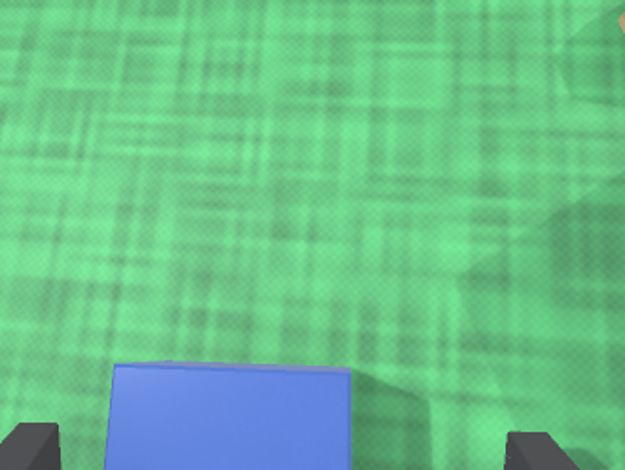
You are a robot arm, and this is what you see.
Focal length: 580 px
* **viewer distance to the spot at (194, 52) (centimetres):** 19.4
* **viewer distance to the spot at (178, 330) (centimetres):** 17.7
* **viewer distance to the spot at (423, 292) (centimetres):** 17.5
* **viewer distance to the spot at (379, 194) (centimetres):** 18.1
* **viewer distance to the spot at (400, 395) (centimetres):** 17.0
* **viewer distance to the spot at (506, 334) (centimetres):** 17.1
